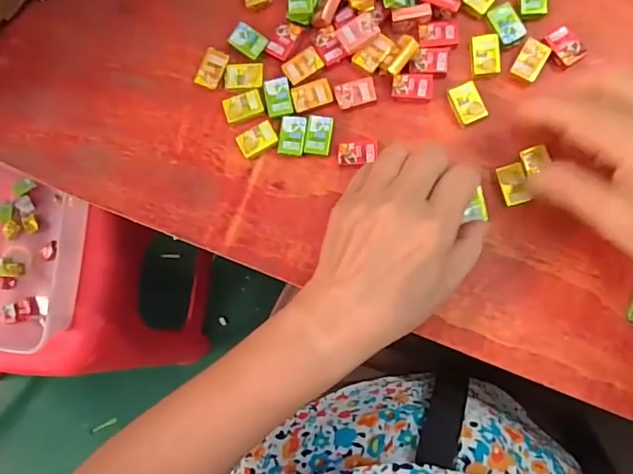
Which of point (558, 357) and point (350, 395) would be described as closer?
point (558, 357)

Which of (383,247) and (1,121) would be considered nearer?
(383,247)

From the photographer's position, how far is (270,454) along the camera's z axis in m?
0.373

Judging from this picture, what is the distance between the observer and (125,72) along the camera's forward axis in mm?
354

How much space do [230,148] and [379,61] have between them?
115mm

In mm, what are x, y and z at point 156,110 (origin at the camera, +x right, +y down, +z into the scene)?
(-111, -88, 348)

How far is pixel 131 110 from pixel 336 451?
10.98 inches

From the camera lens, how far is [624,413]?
0.304 metres

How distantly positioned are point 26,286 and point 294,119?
51.6cm

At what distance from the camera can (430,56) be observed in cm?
32.5

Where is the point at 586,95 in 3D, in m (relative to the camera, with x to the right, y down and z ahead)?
(0.143, -0.075, 0.265)

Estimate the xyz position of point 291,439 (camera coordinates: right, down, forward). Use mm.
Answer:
(-19, 150, 372)

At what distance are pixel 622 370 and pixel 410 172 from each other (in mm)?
181

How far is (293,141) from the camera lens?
0.330 meters

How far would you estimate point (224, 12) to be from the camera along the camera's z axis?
13.65 inches

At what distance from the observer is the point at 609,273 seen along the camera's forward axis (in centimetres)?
31.2

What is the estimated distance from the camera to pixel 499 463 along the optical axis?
32.9 cm

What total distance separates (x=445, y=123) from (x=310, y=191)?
99 millimetres

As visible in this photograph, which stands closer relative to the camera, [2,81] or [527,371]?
[527,371]

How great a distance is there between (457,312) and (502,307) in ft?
0.094

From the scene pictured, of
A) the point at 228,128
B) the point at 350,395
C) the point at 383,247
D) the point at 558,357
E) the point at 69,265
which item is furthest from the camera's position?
the point at 69,265

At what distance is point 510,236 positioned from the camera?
316 millimetres

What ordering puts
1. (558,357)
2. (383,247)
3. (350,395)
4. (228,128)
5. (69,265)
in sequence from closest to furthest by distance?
1. (383,247)
2. (558,357)
3. (228,128)
4. (350,395)
5. (69,265)
